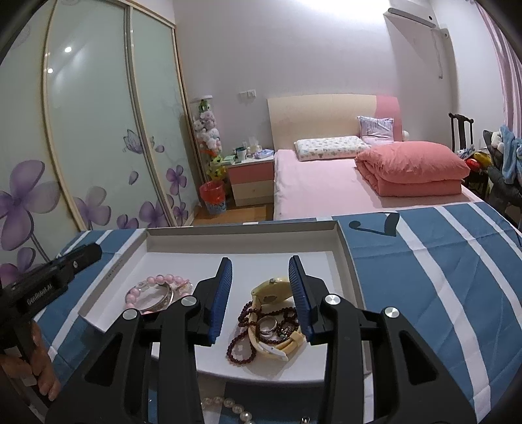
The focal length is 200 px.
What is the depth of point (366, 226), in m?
0.300
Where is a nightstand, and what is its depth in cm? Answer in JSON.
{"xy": [251, 177], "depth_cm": 190.9}
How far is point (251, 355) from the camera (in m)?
0.151
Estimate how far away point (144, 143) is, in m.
1.277
